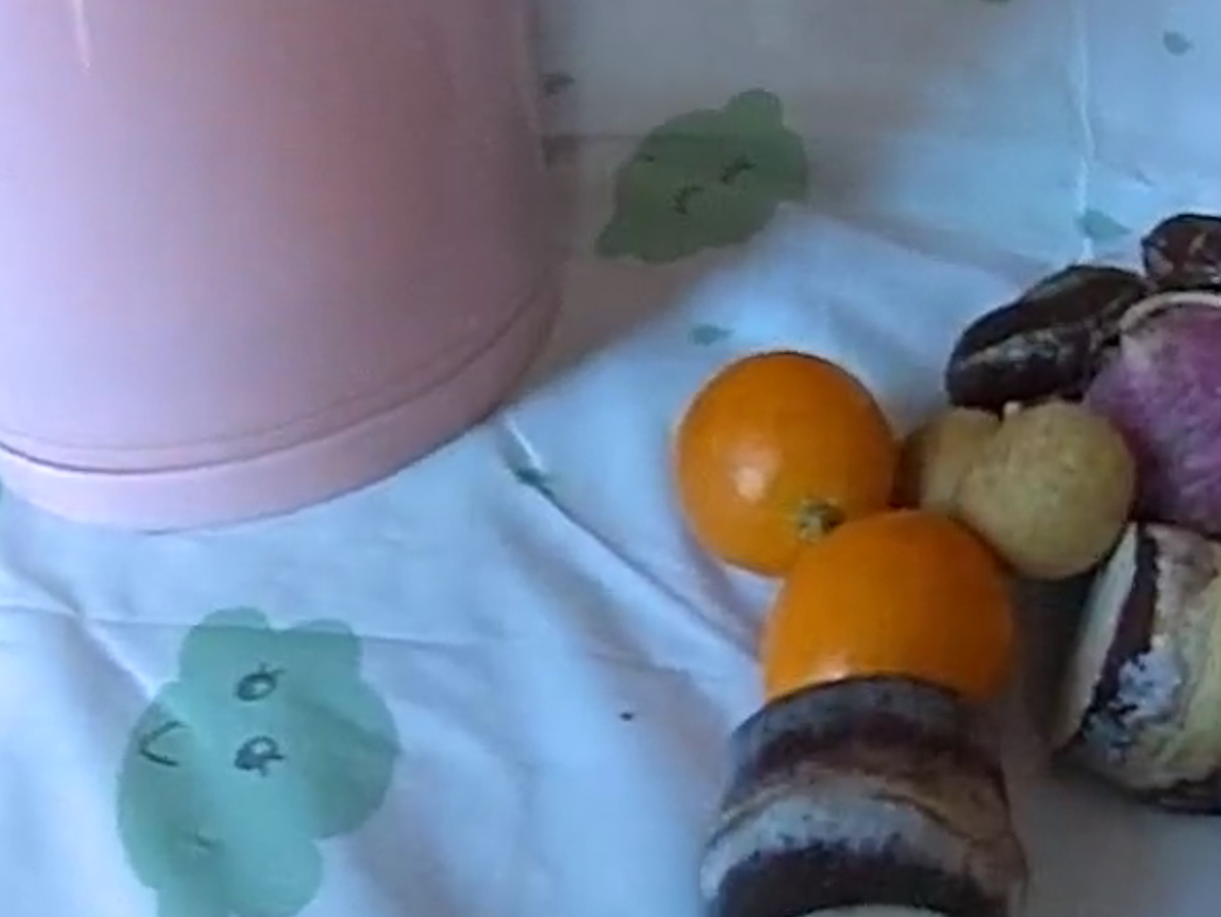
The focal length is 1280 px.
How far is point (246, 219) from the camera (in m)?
0.20
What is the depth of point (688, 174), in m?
0.31
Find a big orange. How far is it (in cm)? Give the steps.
Location: (901, 592)
Edges: (774, 604), (1009, 604)
Apparent span = 1009 − 774 = 235 px
Actual span ≈ 3.3 cm
Distance = focal length × actual span ÷ apparent span = 1280 × 3.3 ÷ 235 = 18.0 cm
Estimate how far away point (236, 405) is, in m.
0.22
